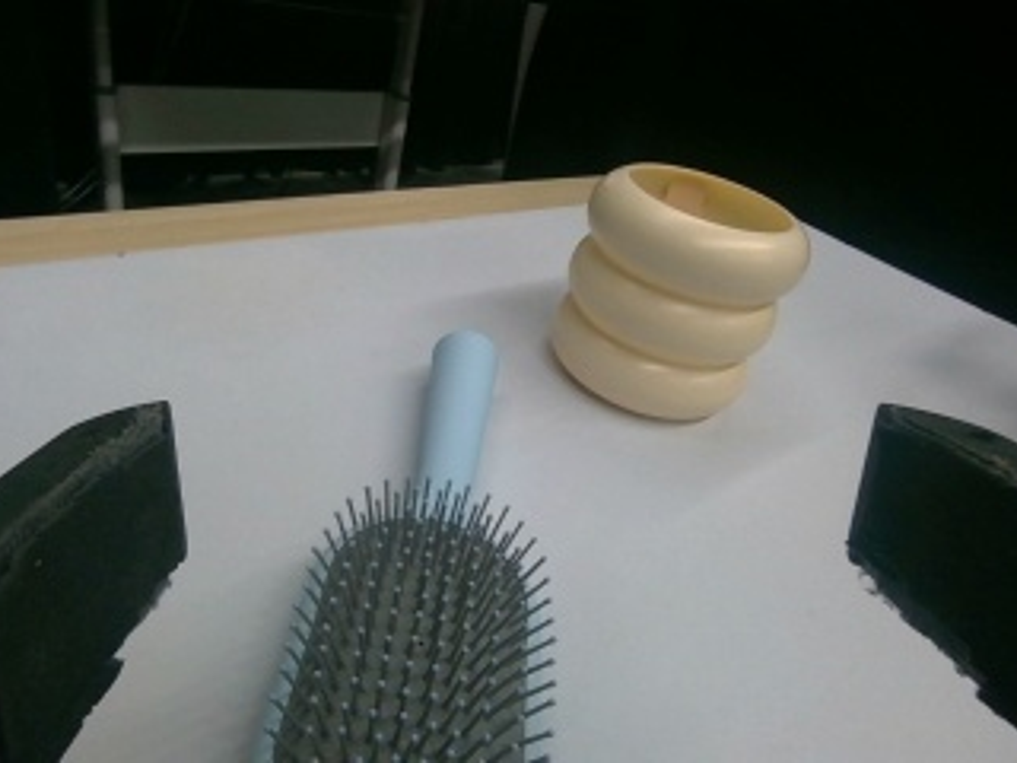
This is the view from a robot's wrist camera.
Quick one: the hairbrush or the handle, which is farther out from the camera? The handle
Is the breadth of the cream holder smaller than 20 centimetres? Yes
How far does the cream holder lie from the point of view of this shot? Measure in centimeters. 28.9 centimetres
